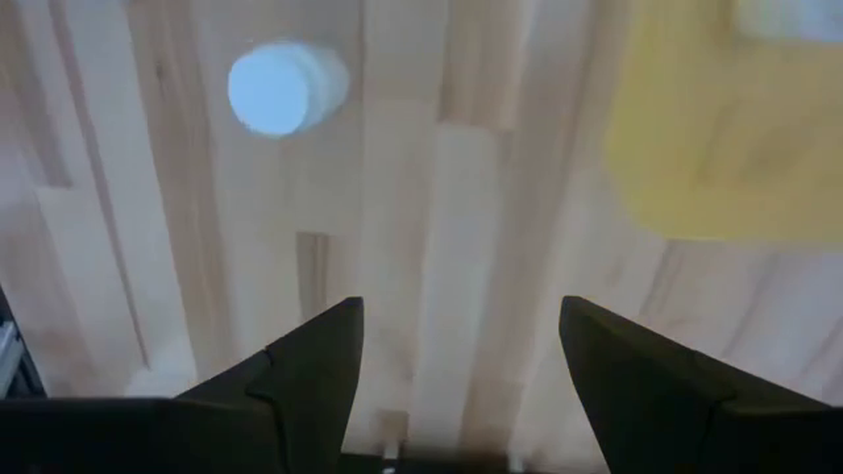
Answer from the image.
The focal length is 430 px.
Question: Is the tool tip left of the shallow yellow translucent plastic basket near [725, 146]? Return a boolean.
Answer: true

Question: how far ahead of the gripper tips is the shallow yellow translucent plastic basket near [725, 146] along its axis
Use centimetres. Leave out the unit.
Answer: 15.6

